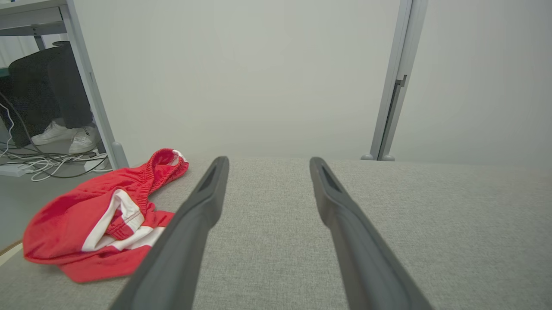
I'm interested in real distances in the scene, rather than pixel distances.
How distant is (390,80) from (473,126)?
0.308 meters

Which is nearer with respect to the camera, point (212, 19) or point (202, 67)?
point (212, 19)

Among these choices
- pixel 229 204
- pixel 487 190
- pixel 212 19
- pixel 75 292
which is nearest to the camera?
pixel 75 292

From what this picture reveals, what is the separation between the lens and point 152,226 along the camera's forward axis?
0.827 feet

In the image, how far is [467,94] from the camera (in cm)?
60.1

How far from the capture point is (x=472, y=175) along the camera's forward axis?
1.220ft

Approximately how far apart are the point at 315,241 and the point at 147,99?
2.444ft

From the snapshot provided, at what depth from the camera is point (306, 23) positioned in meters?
0.573

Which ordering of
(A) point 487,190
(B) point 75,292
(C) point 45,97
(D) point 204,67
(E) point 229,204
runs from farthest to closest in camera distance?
(C) point 45,97 → (D) point 204,67 → (A) point 487,190 → (E) point 229,204 → (B) point 75,292

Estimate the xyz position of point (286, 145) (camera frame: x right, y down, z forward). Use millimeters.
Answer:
(38, -13, 742)

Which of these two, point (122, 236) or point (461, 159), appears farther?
point (461, 159)

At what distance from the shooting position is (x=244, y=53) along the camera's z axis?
2.053 ft

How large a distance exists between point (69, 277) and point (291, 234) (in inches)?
9.33

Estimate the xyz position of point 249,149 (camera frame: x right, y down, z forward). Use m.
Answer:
(-0.099, 0.000, 0.768)

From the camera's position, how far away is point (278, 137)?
0.732m

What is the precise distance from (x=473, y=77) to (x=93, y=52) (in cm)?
118.1

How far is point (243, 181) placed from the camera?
360 millimetres

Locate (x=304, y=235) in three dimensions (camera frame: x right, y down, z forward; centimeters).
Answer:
(3.3, 10.2, 25.0)

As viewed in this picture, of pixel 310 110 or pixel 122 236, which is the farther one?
pixel 310 110

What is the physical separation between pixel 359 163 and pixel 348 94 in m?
0.300

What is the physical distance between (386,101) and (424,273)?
1.801 ft

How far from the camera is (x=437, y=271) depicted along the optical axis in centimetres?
20.5

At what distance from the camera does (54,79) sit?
1132 millimetres
